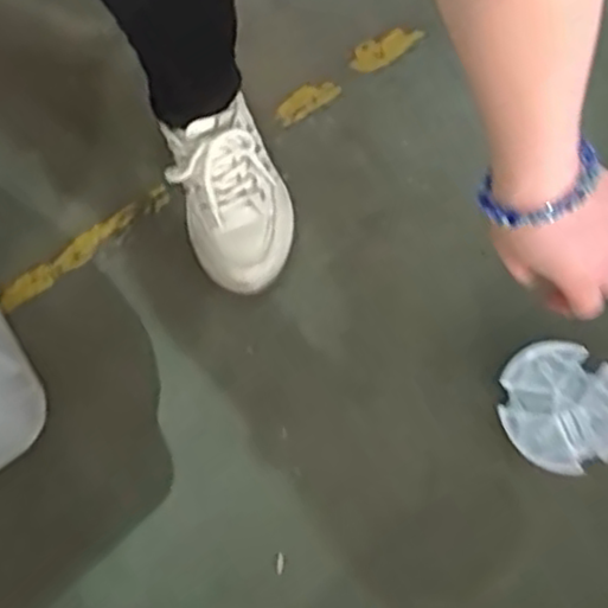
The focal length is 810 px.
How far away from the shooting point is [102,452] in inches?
29.14

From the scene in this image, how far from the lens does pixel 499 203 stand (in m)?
0.456

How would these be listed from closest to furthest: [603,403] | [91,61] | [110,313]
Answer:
1. [603,403]
2. [110,313]
3. [91,61]

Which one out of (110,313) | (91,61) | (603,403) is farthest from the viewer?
(91,61)

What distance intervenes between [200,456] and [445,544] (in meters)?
0.221

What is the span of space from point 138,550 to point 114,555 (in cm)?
2.0

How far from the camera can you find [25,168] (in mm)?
848

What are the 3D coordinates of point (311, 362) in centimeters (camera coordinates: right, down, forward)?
(0.7, 5.2, 75.0)

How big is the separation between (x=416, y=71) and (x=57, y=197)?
1.305 ft

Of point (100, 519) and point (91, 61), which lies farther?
point (91, 61)

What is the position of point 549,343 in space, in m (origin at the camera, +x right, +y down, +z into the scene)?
(0.217, 0.034, 0.719)

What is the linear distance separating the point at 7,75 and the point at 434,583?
674mm

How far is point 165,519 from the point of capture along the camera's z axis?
0.718 m

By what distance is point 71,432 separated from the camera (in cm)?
74.8

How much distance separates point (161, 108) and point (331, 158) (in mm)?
183

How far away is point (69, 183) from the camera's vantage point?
2.772 feet

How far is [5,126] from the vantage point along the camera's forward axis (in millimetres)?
866

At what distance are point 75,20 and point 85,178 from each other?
0.664ft

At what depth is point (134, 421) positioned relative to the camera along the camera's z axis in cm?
74.8

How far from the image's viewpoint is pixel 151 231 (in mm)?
808

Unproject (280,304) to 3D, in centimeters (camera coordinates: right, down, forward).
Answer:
(-2.2, -0.1, 77.1)

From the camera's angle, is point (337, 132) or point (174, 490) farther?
point (337, 132)

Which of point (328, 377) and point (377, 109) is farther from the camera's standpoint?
point (377, 109)
